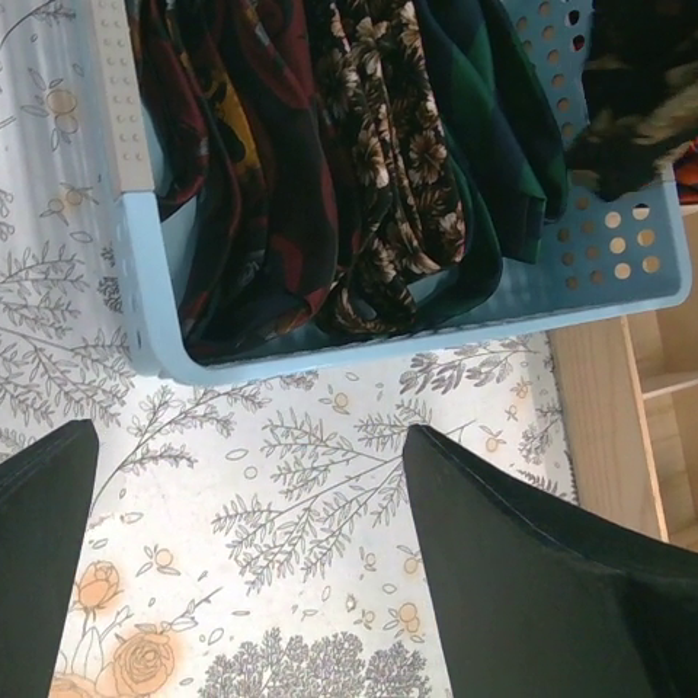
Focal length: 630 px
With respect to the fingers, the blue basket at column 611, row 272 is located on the right.
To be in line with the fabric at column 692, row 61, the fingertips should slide 18 cm to the right.
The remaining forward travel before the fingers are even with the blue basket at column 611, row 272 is 18 cm.
